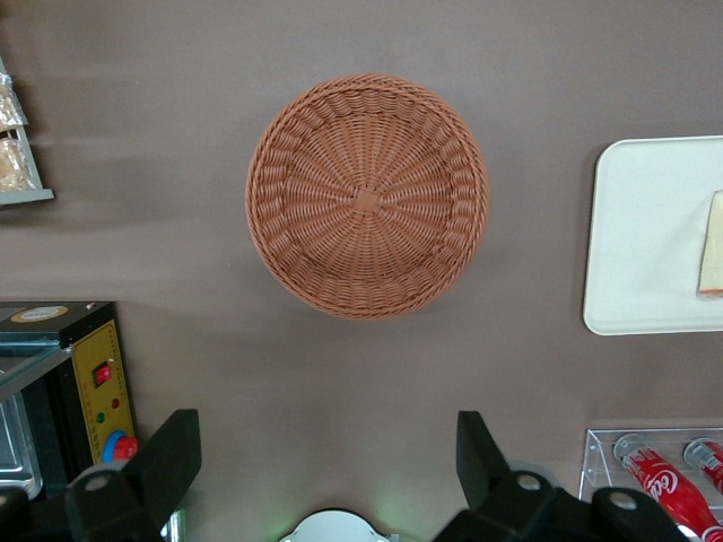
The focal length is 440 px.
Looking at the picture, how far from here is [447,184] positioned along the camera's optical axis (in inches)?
21.94

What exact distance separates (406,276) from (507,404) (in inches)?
10.31

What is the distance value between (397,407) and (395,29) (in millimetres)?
514

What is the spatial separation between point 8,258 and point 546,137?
0.75 metres

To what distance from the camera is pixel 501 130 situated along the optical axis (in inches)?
21.86

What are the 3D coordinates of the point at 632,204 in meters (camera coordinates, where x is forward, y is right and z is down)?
(0.573, 0.352, -0.095)

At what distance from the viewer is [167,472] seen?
124 mm

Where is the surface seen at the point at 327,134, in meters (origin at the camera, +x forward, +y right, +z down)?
(0.550, -0.047, -0.178)

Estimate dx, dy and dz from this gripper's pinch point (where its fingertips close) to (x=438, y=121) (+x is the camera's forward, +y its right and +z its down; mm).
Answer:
(347, 99, -234)

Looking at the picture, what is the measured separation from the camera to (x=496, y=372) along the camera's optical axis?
64.4 centimetres

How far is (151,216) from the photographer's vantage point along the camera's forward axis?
0.59 m

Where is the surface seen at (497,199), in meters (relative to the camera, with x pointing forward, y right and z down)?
(0.578, 0.176, -0.103)

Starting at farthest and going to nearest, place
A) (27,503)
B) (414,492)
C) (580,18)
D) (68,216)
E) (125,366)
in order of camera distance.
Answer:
(414,492), (125,366), (68,216), (580,18), (27,503)

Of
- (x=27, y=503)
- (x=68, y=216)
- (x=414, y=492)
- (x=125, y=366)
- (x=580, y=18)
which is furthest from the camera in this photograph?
(x=414, y=492)

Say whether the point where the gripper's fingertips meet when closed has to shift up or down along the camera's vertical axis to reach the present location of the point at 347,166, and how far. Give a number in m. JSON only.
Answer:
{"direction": "up", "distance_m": 0.193}

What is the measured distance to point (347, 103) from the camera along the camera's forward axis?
519 millimetres

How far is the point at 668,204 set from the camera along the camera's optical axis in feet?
1.88

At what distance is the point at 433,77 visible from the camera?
540mm

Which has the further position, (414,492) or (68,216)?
(414,492)

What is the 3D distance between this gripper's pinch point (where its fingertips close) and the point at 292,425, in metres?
0.55

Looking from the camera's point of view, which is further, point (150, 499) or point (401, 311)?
point (401, 311)

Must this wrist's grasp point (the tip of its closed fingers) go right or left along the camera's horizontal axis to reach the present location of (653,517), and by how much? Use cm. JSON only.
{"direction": "right", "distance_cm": 7.2}

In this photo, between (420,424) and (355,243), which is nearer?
(355,243)

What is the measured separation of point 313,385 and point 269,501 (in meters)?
0.23

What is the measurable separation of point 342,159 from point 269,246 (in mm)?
145

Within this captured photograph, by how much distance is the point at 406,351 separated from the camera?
25.11 inches

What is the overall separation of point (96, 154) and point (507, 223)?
0.55 m
